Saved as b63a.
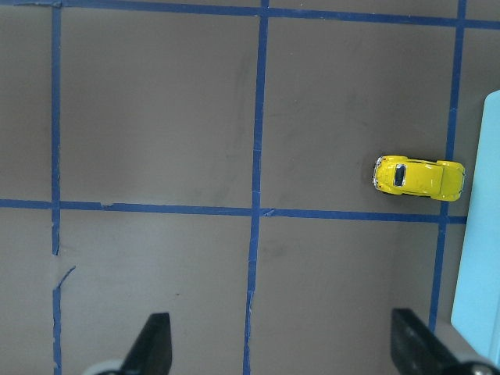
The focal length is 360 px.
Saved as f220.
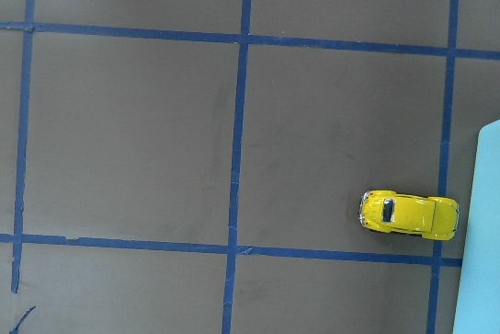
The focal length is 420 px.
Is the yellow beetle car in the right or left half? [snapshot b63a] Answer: right
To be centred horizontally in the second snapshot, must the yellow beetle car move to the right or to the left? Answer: left
